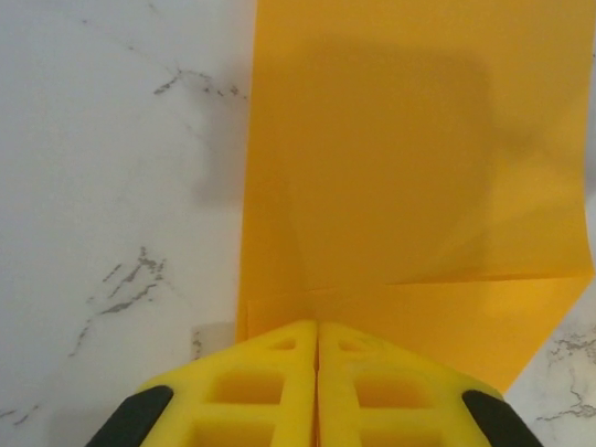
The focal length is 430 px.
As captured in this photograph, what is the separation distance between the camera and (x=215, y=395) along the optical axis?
69mm

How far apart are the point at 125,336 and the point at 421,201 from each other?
69mm

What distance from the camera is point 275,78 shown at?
0.280ft

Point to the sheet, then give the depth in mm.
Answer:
(425, 146), 100 mm

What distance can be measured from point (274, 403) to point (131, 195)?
44mm

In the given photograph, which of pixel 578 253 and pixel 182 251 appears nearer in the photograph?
pixel 182 251

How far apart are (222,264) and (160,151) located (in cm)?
2.4

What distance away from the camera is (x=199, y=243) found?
84 mm

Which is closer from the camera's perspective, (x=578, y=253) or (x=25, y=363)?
(x=25, y=363)

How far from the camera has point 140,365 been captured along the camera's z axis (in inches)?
3.23

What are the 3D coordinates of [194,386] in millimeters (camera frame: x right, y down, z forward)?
(-16, 25, 66)

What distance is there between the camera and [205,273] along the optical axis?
8.5 centimetres

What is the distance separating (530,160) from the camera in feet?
0.370

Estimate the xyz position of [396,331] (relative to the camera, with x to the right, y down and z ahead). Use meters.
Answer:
(0.023, 0.025, 0.102)

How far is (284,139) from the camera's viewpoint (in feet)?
0.287

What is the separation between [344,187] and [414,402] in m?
0.045

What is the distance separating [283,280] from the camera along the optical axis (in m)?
0.090
